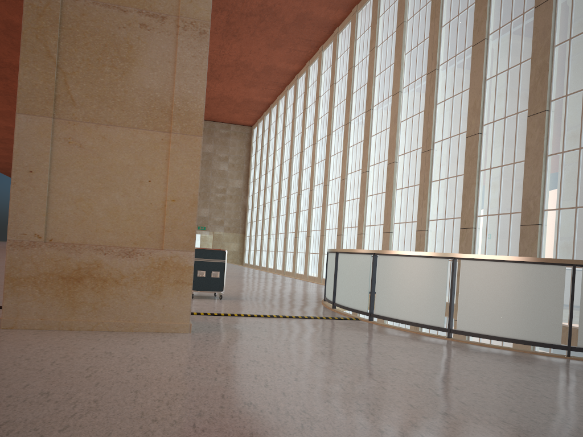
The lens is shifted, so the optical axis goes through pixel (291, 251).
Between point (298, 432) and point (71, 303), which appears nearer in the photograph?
point (298, 432)

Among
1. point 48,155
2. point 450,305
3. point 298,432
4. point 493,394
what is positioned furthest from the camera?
point 450,305

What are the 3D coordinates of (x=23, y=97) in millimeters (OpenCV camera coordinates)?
(-4380, -2518, 8238)

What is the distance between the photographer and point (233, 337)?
28.9 feet

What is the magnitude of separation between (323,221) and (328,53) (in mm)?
12450

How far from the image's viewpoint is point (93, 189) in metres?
8.57

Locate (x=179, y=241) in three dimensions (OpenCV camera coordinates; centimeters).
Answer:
(-198, -18, 894)

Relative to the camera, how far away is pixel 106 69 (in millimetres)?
8607

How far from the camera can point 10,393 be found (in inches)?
192

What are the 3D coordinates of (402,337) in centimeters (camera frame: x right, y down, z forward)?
(223, 174, 1014)

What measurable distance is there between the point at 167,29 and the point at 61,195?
343 cm

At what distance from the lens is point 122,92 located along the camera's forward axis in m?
8.68

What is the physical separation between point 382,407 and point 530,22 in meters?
16.1

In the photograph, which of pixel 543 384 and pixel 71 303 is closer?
pixel 543 384

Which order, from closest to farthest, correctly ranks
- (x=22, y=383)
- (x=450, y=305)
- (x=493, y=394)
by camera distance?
(x=22, y=383) → (x=493, y=394) → (x=450, y=305)

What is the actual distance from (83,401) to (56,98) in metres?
5.71

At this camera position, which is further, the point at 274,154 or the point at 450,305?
the point at 274,154

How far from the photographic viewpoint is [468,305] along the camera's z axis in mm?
10118

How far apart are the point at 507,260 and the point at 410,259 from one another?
7.20ft

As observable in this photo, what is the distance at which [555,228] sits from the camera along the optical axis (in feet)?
48.9

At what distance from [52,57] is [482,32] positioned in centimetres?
1599

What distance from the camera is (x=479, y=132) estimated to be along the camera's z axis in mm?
18548

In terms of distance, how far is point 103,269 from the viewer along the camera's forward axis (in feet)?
28.2
